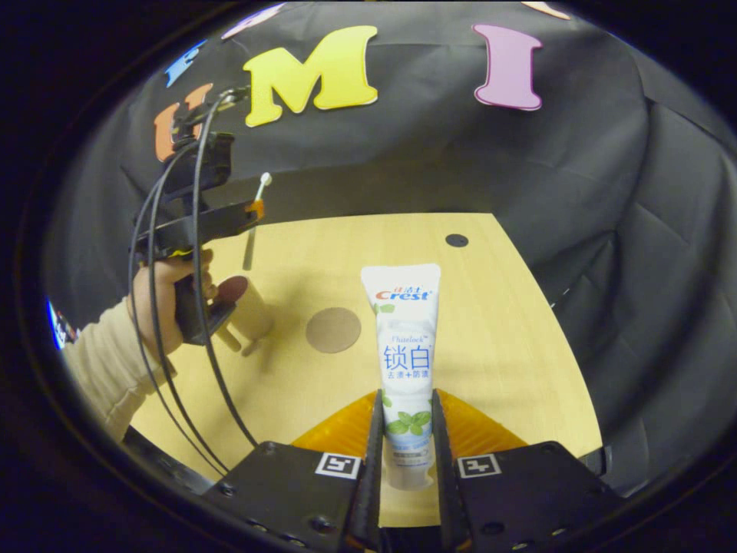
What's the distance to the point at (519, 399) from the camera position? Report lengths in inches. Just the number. 9.7
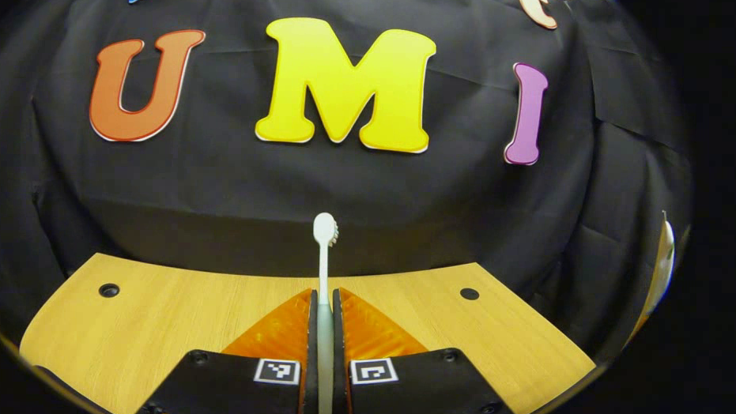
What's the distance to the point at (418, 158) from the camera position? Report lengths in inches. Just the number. 19.3
